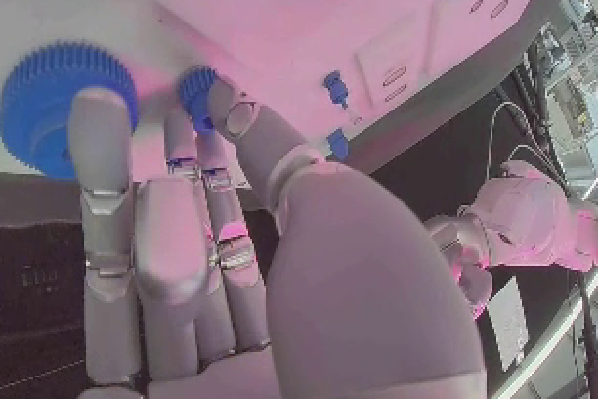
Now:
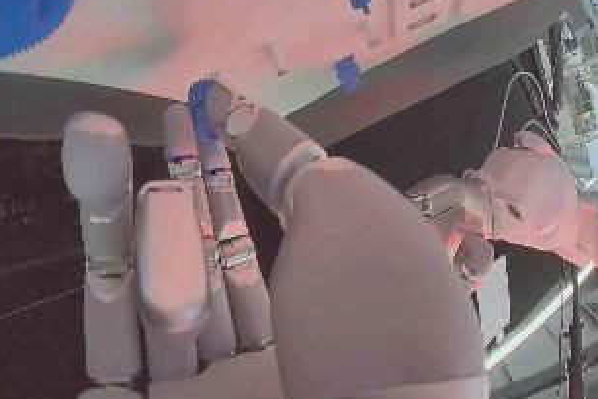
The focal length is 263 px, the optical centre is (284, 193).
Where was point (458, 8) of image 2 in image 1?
[427, 72]
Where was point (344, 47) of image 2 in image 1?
[333, 126]
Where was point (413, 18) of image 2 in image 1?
[387, 93]
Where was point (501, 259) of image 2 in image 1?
[510, 281]
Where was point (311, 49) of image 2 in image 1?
[304, 134]
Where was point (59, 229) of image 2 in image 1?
[76, 302]
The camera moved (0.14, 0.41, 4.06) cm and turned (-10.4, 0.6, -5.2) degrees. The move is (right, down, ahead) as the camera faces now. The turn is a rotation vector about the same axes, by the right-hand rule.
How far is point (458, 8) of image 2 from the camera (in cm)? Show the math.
In image 1: (427, 72)
Lens distortion: too large to triangulate
Depth by eye: about 18.5 cm
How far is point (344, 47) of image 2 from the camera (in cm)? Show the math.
In image 1: (333, 126)
Lens distortion: too large to triangulate
Depth by eye: about 21.7 cm
